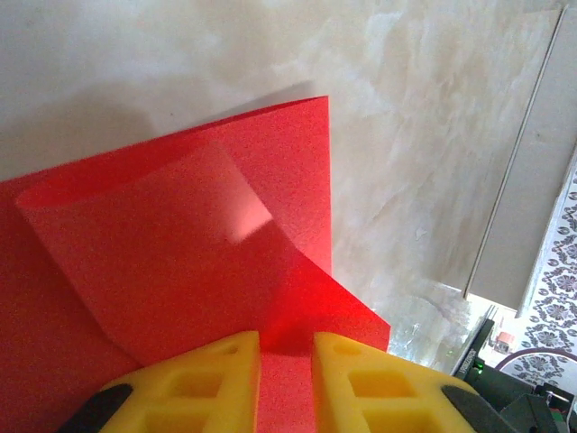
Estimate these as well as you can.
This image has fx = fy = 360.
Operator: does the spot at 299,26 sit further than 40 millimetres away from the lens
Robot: yep
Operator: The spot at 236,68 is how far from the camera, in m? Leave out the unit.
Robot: 0.070
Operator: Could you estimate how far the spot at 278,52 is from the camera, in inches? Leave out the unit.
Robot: 3.0
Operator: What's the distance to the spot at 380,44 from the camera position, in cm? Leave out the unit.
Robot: 10.6
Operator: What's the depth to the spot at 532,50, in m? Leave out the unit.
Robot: 0.258
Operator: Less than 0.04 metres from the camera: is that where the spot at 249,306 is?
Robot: nope
